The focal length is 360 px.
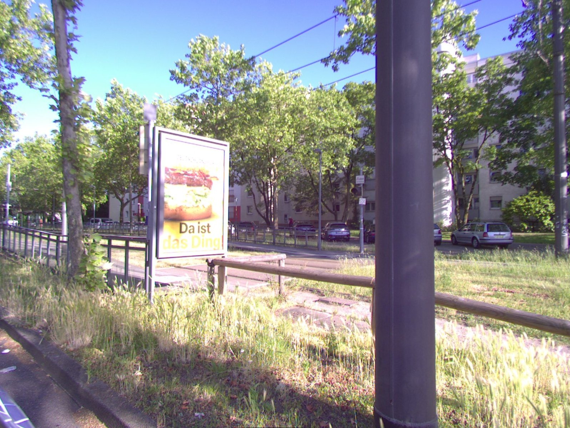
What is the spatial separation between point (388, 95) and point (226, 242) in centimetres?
458

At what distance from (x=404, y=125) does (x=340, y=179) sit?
44486mm

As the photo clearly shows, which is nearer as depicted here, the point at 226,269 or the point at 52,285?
the point at 52,285

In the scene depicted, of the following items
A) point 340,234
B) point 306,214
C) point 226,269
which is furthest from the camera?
point 306,214

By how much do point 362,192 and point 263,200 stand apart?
14022mm

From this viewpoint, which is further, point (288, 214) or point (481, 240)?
point (288, 214)

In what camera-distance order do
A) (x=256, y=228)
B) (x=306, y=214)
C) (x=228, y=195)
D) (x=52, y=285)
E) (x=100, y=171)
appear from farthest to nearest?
1. (x=306, y=214)
2. (x=100, y=171)
3. (x=256, y=228)
4. (x=52, y=285)
5. (x=228, y=195)

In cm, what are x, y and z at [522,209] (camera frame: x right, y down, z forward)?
(2150, -37, 3291)

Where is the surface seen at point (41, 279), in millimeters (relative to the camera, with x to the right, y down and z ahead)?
(-5516, 1449, 7882)

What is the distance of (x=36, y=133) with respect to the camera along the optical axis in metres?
47.1

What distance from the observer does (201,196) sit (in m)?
5.87

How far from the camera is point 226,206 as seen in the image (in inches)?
245

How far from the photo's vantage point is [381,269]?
9959 mm

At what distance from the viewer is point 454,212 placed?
129ft

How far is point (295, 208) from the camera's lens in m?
46.7

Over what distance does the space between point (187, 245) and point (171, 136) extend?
166 centimetres

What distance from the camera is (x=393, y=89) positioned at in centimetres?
200

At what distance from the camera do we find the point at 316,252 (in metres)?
16.0

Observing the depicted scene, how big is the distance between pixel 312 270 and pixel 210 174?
16.2 feet

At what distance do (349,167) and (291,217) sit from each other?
18.0 meters

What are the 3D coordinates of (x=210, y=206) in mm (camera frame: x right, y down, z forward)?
(-1272, -126, 6018)

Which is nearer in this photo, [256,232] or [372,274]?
[372,274]

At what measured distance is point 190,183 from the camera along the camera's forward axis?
5.66 m
